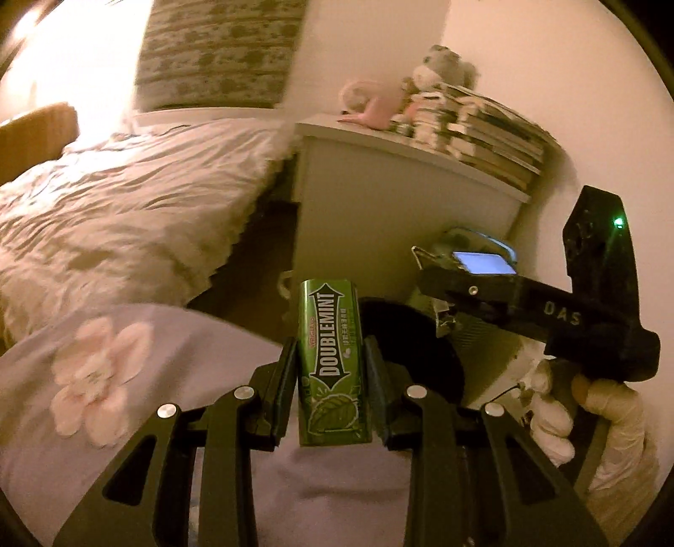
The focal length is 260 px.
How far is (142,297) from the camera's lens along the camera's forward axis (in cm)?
39.0

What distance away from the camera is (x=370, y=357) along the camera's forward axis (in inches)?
4.00

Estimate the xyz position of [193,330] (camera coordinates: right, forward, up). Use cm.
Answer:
(-15.4, 25.7, -5.5)

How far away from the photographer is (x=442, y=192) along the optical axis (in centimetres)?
52.2

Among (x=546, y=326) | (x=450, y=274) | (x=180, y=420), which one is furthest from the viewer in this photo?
(x=450, y=274)

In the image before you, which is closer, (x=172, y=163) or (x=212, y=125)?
(x=172, y=163)

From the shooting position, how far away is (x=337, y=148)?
47.1 cm

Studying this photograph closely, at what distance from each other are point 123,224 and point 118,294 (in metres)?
0.247

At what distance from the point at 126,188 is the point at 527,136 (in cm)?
133.0

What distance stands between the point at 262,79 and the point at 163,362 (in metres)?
1.690

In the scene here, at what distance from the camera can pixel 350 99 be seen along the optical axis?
1.231 meters

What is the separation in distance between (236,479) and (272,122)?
156.3 centimetres

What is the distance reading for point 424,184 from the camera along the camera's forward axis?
514 mm

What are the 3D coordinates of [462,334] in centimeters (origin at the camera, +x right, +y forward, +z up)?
(30.1, 53.5, -12.3)

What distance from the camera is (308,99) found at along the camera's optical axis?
4.278 feet

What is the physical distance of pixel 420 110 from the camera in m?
0.680

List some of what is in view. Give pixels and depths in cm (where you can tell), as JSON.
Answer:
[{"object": "lit screen", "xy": [485, 265], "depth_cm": 46.6}, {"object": "lavender flower cloth", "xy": [127, 421]}, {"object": "white cabinet", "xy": [379, 210], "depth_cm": 55.7}, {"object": "green Doublemint gum pack", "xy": [332, 362], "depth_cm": 10.5}, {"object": "black trash bin", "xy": [415, 354], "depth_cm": 49.7}, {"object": "bed", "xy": [118, 202], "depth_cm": 64.9}]

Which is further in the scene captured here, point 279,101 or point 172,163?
point 279,101
